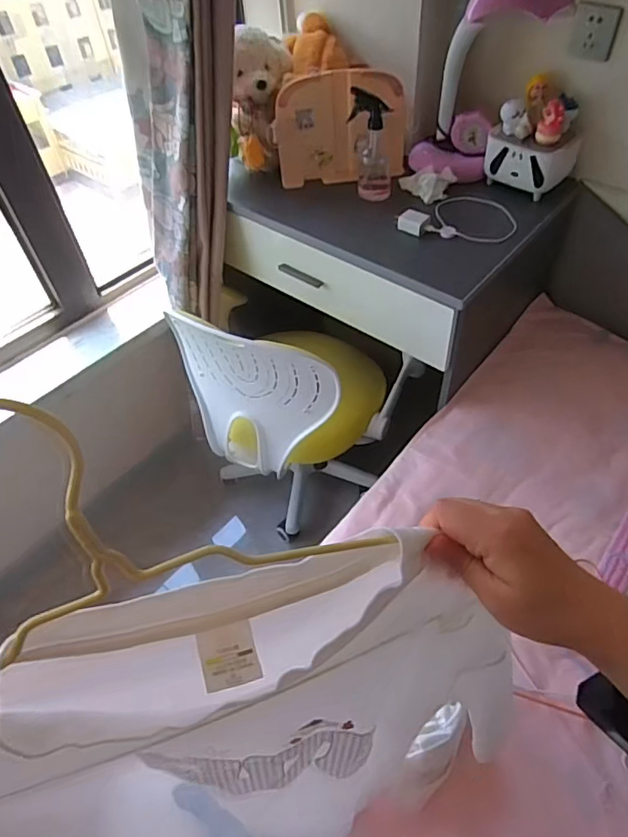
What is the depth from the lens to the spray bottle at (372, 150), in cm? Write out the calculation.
Edges: (367, 91), (370, 201)
Physical span across the view ≈ 22.9 cm
Span in the image = sqrt((370 - 367)^2 + (201 - 91)^2) = 110 px
Focal length ≈ 540 px
Depth = focal length * physical span / span in the image = 540 * 22.9 / 110 = 112.4 cm
